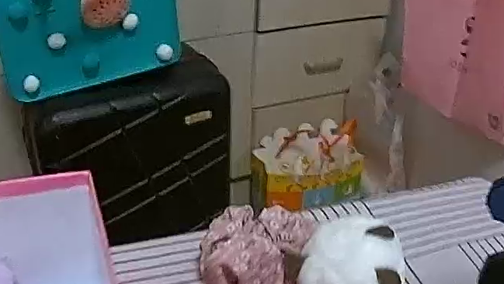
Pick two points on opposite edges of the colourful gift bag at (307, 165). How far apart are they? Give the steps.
Real size: about 26.2 cm
Opposite edges: (253, 176), (362, 155)
Apparent size = sqrt((362 - 253)^2 + (176 - 155)^2) = 111 px
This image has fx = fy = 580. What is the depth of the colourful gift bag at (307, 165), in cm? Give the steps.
Depth = focal length * real size / apparent size = 580 * 26.2 / 111 = 136.9 cm
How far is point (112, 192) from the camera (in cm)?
98.9
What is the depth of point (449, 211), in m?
0.521
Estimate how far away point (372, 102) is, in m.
1.344
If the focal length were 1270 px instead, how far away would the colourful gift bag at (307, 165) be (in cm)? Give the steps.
Depth = focal length * real size / apparent size = 1270 * 26.2 / 111 = 299.8 cm
